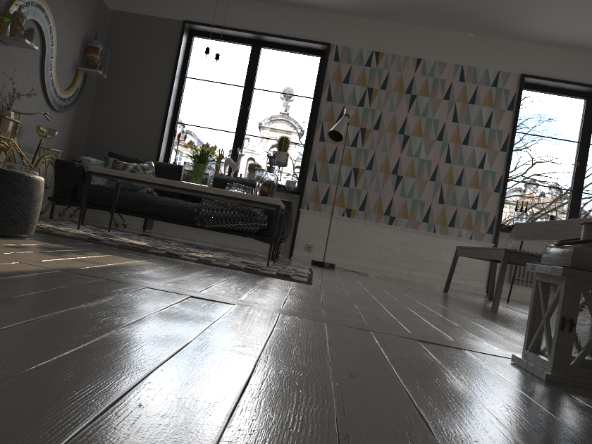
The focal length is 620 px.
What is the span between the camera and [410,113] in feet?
24.3

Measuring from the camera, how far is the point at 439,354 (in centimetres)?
191

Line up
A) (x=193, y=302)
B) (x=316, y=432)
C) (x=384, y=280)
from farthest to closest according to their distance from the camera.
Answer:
1. (x=384, y=280)
2. (x=193, y=302)
3. (x=316, y=432)

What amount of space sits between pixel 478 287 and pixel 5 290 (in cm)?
643

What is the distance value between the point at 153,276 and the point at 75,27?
509 cm

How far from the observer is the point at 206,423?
2.83 ft

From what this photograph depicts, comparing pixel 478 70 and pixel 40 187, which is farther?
pixel 478 70

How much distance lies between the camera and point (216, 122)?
127 feet

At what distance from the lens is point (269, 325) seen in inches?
72.7

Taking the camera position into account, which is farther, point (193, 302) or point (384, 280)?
point (384, 280)

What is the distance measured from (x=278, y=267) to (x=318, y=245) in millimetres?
2924

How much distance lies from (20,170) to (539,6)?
5380mm

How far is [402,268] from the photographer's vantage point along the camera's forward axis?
290 inches

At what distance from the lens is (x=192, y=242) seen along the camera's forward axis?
22.4ft

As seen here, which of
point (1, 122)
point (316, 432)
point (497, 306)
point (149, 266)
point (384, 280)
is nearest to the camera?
point (316, 432)

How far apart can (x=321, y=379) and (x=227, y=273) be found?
86.6 inches

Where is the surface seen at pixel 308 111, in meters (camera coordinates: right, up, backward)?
(0.76, 6.85, -38.54)

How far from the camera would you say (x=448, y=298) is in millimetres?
5100

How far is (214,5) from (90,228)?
368 cm

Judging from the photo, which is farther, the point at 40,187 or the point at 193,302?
the point at 40,187

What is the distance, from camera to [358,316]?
2517mm

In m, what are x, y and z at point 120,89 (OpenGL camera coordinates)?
(-2.16, 1.63, -7.54)

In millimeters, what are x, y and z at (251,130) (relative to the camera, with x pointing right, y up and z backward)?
(-2748, 5736, -38605)
